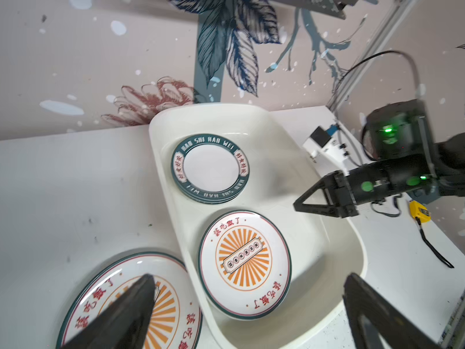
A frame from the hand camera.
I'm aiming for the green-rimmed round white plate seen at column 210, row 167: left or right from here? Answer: Left
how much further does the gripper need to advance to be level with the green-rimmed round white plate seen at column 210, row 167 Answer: Approximately 14.1 inches
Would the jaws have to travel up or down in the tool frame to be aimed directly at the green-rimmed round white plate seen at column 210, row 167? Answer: Down
